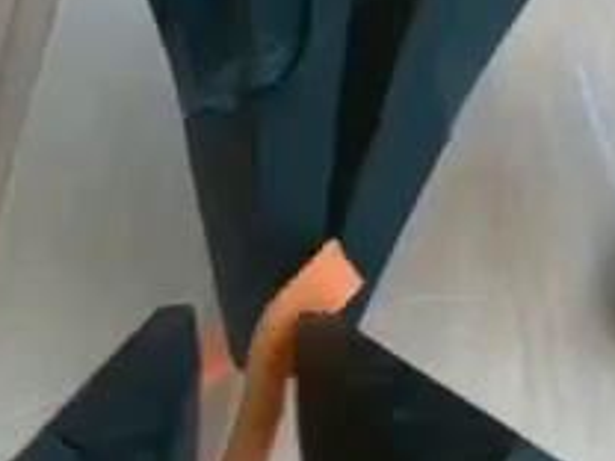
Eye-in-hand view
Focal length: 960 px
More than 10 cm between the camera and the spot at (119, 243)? Yep.
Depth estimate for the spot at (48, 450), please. About 6.9 cm.
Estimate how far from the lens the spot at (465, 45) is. About 12.2 cm.
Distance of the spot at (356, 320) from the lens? About 12.5 cm.
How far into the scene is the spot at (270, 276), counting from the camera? About 11.8 cm.
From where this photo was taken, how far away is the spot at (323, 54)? About 11.7 cm.
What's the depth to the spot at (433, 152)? About 12.3 cm.
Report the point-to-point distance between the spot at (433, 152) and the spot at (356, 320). About 2.3 cm.
